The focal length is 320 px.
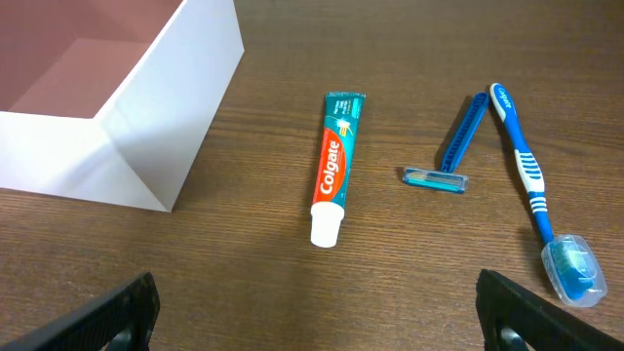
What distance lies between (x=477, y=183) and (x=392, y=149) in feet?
0.21

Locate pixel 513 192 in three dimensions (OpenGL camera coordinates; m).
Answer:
(0.145, -0.013, -0.222)

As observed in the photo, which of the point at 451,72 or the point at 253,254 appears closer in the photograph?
the point at 253,254

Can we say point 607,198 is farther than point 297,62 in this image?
No

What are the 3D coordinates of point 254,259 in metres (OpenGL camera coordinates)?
(-0.034, -0.054, -0.201)

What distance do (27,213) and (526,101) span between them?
1.330 feet

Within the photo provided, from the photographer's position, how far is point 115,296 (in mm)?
77

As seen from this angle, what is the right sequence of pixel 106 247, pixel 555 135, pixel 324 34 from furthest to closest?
pixel 324 34
pixel 555 135
pixel 106 247

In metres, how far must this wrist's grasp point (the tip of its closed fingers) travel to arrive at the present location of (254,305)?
0.10

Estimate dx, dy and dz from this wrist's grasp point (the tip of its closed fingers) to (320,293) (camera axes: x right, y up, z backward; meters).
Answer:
(0.007, -0.036, -0.093)

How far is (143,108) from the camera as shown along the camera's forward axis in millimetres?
180

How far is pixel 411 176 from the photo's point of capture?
22.5 cm

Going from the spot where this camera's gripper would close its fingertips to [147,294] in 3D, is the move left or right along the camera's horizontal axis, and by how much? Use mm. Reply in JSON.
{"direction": "left", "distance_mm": 46}

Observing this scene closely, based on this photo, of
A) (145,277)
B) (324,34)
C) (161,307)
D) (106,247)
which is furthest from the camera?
(324,34)

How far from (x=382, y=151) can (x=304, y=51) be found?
0.15 metres

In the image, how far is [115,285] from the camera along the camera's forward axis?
0.639ft

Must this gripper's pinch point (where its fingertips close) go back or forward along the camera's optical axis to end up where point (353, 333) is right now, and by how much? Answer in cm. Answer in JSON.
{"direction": "forward", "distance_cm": 8.0}

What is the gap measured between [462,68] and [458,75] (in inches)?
0.46

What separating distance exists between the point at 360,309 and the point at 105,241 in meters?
0.17

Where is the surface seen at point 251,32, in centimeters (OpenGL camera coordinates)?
(-6.4, 15.7, -34.8)

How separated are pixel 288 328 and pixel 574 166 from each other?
23.6 cm

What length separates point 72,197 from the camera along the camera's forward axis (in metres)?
0.23

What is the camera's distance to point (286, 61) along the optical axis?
1.037ft

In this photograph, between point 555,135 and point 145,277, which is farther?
point 555,135

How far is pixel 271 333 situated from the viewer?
0.578 feet

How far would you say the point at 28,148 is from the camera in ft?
0.59

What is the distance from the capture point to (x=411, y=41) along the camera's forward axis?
1.078ft
